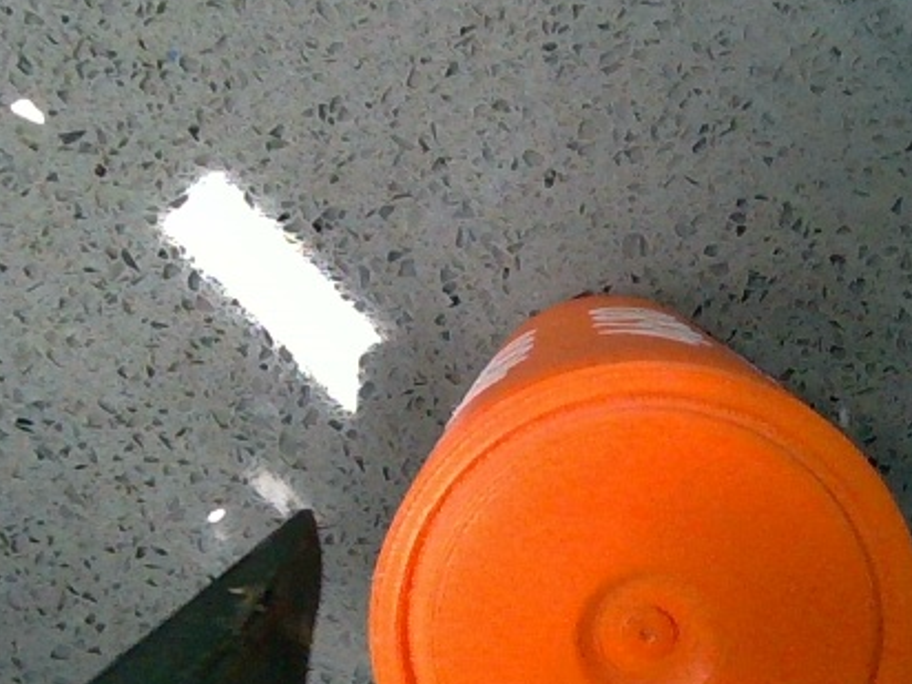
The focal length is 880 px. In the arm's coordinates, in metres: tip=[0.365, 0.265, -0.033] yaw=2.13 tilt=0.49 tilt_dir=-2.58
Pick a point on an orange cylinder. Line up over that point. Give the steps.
Orange cylinder: pixel (649, 623)
Spot straight below the gripper: (630, 533)
Gap right in the image ~ 0.000 m
Gap up in the image ~ 0.000 m
Image right, in the arm's axes = (cos(yaw), sin(yaw)) = (cos(2.13), sin(2.13)) = (-0.531, 0.848)
Image up, in the arm's axes = (-sin(yaw), cos(yaw)) = (-0.848, -0.531)
Move = gap right * image right + gap up * image up = 0.000 * (-0.531, 0.848) + 0.000 * (-0.848, -0.531) = (0.000, 0.000) m
Goal = tip + move = (0.365, 0.265) + (0.000, 0.000) = (0.365, 0.265) m
Distance to move = sqrt(0.000**2 + 0.000**2) = 0.000 m
Lined up before the move (within 0.02 m)? 0.000 < 0.02, so yes
